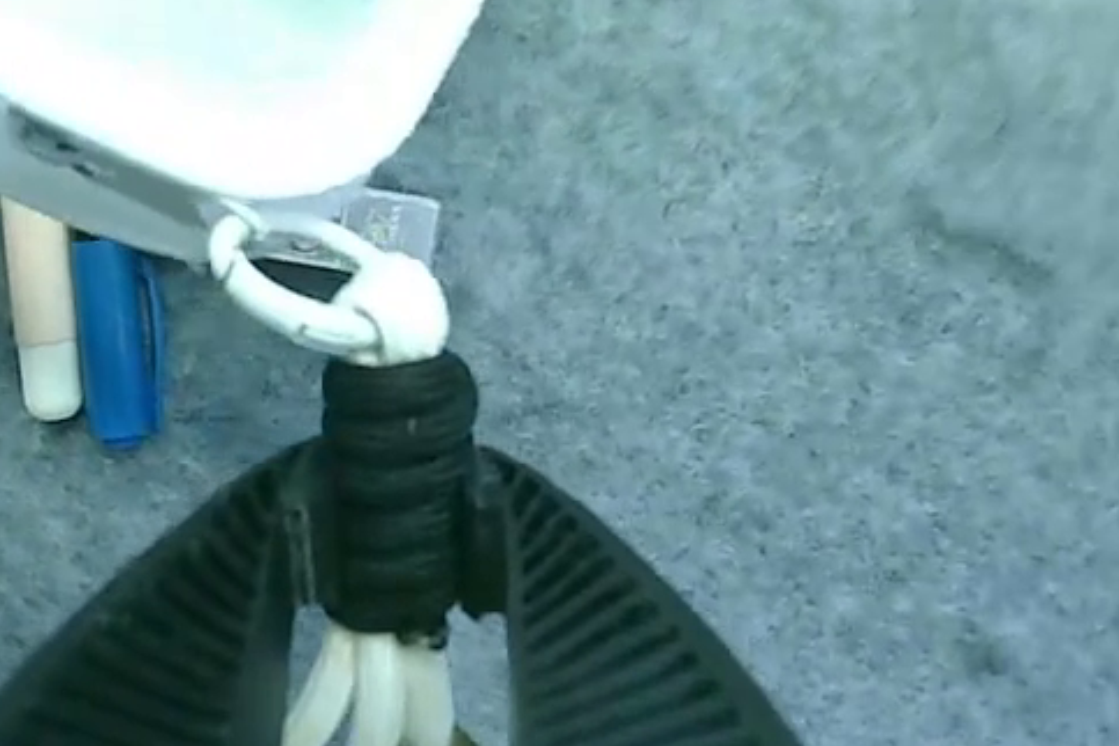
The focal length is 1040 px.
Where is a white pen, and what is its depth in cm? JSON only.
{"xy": [40, 253], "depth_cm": 19.9}
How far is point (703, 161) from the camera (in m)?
0.211
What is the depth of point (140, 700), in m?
0.085
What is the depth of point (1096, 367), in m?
0.215
